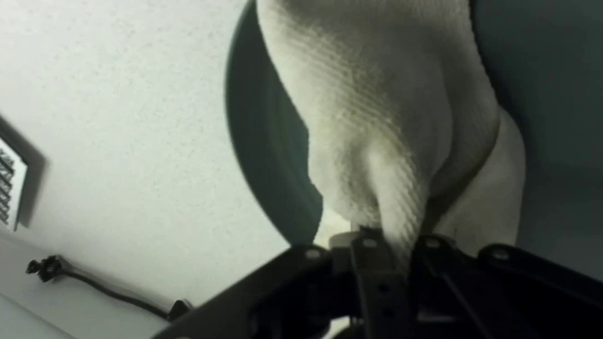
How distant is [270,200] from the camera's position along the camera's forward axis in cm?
28.9

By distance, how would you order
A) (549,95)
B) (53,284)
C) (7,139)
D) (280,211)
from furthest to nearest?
(53,284), (7,139), (280,211), (549,95)

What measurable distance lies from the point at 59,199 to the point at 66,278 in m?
0.317

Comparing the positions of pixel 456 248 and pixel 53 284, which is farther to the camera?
pixel 53 284

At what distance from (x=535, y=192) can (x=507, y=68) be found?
6.5cm

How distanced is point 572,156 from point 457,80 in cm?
6.6

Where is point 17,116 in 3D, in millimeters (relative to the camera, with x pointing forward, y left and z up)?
(472, 329, 61)

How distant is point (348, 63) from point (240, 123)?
13.1cm

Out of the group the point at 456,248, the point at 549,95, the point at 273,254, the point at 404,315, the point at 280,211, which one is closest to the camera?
the point at 404,315

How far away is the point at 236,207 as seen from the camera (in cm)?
35.1

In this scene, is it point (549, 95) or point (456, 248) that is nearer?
point (456, 248)

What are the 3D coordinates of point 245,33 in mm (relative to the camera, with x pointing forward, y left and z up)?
(205, 28, 68)

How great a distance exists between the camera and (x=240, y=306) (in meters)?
0.098

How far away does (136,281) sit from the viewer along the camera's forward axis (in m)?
0.664

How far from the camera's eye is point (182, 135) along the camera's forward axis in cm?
32.1

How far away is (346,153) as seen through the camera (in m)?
0.140

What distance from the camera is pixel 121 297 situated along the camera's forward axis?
0.701m

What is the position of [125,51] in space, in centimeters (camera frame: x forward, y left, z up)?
(29.1, 12.5, 8.4)

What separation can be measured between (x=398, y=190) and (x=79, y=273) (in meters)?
0.853

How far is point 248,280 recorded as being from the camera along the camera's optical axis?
10.8 centimetres

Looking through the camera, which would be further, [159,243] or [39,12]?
[159,243]

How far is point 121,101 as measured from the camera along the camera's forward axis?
33.6 centimetres

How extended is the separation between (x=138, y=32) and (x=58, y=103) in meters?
0.182
